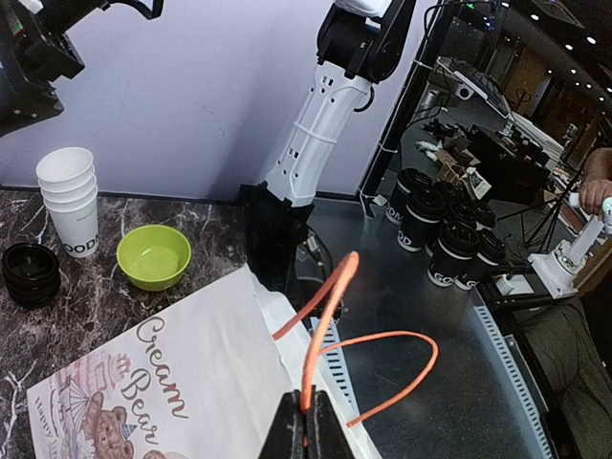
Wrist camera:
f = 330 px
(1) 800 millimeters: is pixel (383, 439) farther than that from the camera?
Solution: Nope
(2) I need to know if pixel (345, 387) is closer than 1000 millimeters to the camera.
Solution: Yep
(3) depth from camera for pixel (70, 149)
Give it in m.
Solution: 0.395
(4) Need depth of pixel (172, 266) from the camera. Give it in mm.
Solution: 484
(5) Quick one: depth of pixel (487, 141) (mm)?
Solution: 3067
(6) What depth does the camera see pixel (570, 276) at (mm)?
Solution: 689
